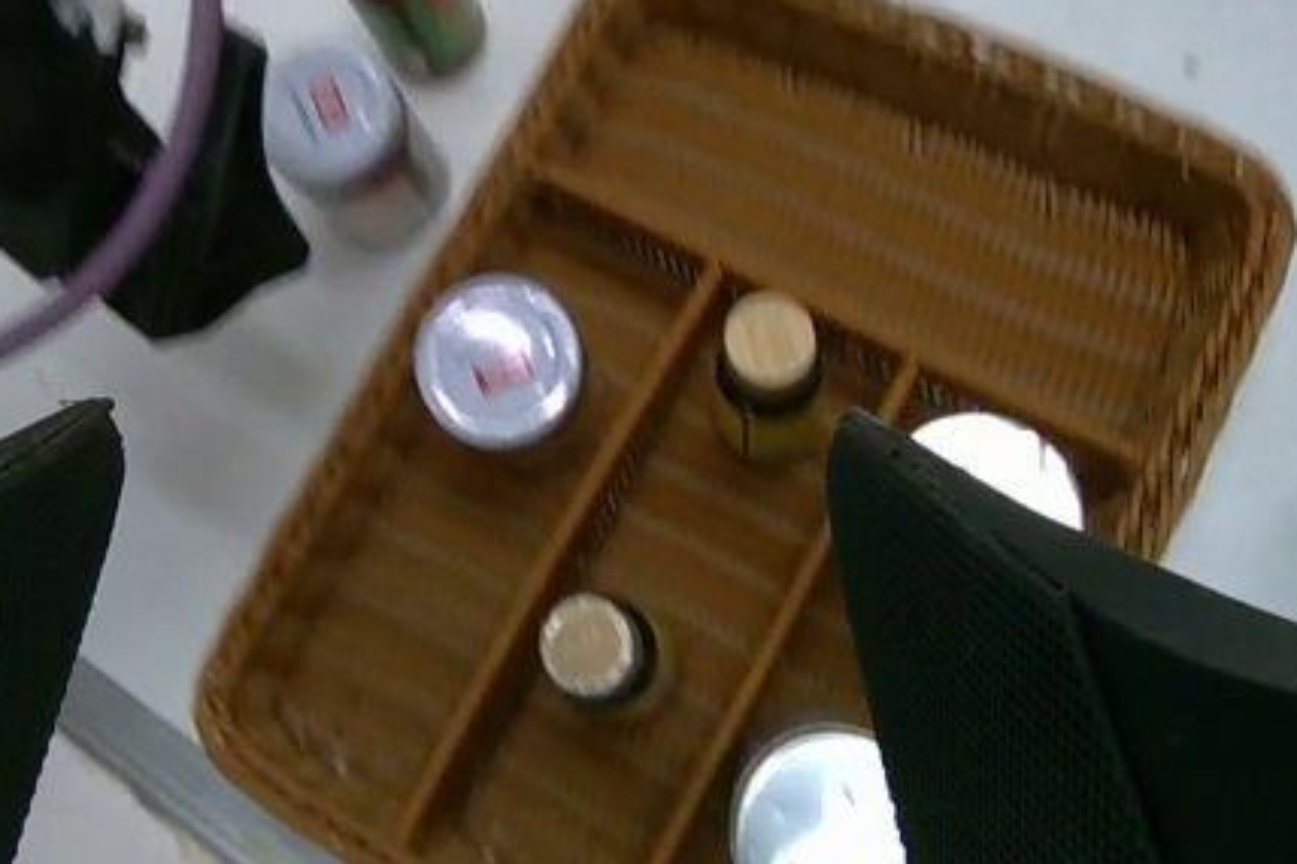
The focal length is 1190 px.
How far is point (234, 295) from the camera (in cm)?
40.3
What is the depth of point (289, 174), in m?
0.480
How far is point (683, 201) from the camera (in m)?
0.538
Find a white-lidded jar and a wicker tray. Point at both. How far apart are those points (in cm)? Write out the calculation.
White-lidded jar: at (346, 140), depth ≈ 47.8 cm
Wicker tray: at (1013, 241), depth ≈ 50.4 cm
Offset in the image plane ≈ 28.2 cm
Depth offset = 50.4 - 47.8 = 2.6 cm
Total distance = sqrt(offset in the image plane^2 + depth offset^2) = sqrt(28.2^2 + 2.6^2) = 28.3 cm
